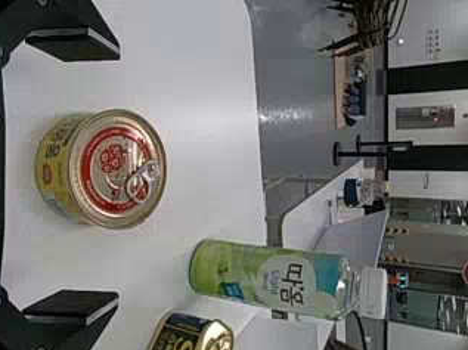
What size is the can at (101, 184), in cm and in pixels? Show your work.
Real size ≈ 6.8 cm
Edge pixels: (101, 112), (101, 225)
Size in pixels = 225 − 112 = 113 px
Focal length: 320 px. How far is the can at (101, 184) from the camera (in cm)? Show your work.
Depth = focal length × real size / size in pixels = 320 × 6.8 / 113 = 19.3 cm
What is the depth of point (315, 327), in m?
0.410
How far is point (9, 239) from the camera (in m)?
0.173
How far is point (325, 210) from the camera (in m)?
1.171
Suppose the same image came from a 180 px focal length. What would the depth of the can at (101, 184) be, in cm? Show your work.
Depth = focal length × real size / size in pixels = 180 × 6.8 / 113 = 10.8 cm
